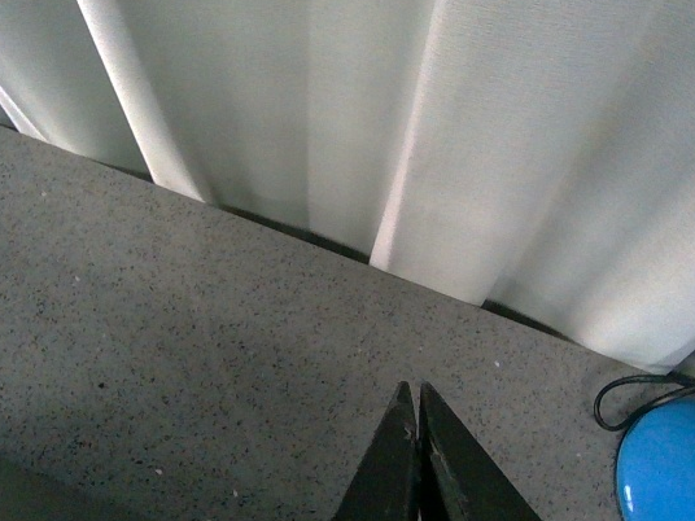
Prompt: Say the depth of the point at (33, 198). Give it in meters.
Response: 0.417 m.

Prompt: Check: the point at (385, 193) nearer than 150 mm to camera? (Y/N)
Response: N.

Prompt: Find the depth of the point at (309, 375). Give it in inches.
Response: 13.8 in.

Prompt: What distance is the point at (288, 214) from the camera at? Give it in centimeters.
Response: 46.3 cm.

